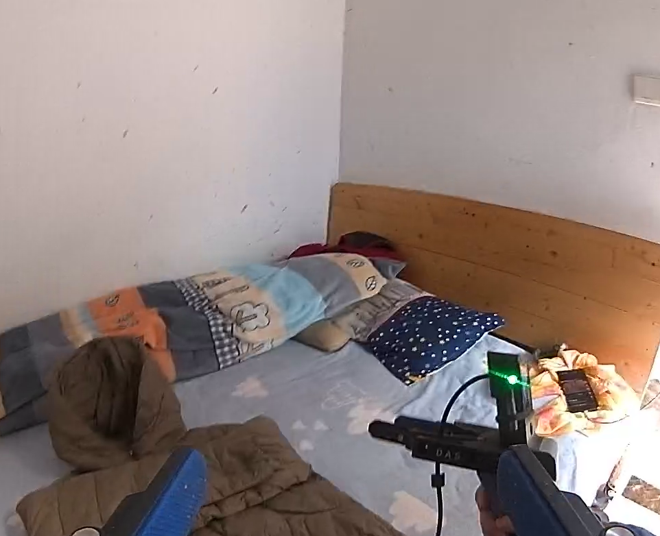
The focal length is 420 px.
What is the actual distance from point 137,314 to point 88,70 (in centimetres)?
80.3

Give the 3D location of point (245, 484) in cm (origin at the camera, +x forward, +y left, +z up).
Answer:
(57.5, 13.4, -32.4)

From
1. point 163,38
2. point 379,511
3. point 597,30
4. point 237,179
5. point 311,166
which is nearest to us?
point 379,511

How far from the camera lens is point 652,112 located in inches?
31.77

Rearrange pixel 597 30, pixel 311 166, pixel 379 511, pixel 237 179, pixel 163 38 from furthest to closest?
pixel 311 166 > pixel 237 179 > pixel 163 38 > pixel 597 30 > pixel 379 511

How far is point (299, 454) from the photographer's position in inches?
29.16

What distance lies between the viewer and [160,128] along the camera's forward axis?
129.0 centimetres

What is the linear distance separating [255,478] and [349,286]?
2.318 feet

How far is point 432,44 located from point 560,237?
2.624 ft

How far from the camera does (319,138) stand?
66.90 inches

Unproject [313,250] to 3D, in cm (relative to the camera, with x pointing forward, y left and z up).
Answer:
(152.2, 6.0, 6.3)

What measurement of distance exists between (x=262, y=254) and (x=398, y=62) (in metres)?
0.911

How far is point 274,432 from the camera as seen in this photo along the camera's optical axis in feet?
2.374

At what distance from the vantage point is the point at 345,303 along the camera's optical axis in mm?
1200

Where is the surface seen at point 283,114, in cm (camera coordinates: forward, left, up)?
(156.9, 18.4, 60.3)

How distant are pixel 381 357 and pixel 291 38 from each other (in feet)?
4.118

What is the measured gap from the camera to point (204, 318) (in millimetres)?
1065

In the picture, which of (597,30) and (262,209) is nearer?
(597,30)

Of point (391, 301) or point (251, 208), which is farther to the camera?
point (251, 208)

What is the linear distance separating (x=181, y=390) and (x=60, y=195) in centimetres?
74.0

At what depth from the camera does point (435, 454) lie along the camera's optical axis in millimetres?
308

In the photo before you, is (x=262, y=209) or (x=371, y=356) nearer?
(x=371, y=356)

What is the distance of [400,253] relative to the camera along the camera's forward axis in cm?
149.6
